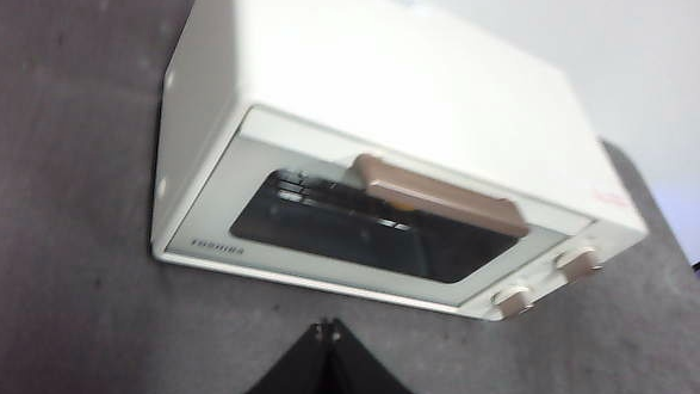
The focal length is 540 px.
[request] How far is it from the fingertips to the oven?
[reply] 21.9 cm
